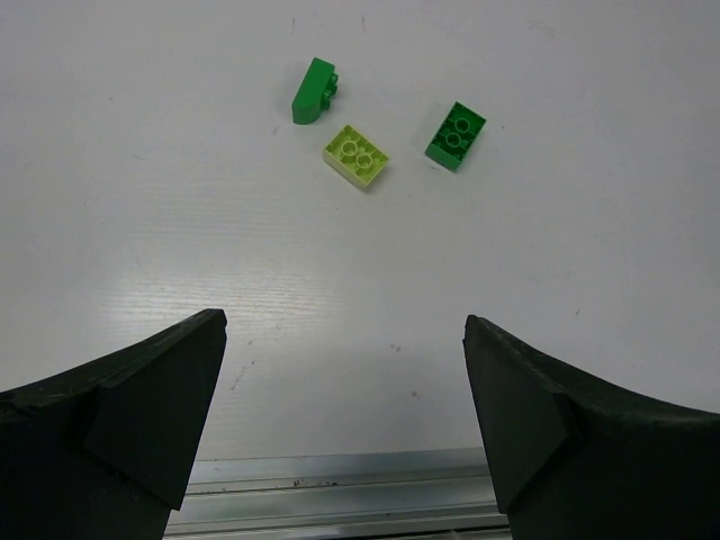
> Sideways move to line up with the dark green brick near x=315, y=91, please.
left by 3.2 cm
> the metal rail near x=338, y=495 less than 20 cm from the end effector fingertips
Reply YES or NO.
NO
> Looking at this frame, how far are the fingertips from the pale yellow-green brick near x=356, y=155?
24.3 cm
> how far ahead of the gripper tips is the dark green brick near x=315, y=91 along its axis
25.8 cm
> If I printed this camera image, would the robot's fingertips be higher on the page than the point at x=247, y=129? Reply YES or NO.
NO
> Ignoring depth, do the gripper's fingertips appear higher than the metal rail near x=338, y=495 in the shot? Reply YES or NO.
YES
